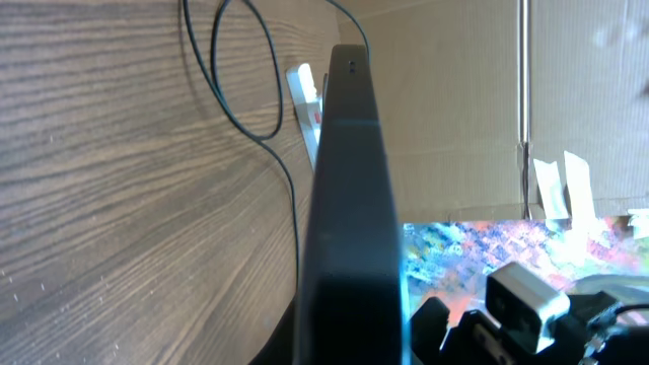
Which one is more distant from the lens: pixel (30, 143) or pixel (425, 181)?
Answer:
pixel (425, 181)
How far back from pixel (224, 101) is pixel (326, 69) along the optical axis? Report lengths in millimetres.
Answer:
approximately 368 millimetres
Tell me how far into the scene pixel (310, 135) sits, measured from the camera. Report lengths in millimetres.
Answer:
approximately 573 millimetres
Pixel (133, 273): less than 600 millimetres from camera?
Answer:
yes
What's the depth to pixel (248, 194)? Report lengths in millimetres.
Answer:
approximately 403 millimetres
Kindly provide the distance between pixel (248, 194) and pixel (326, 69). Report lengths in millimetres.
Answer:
approximately 434 millimetres
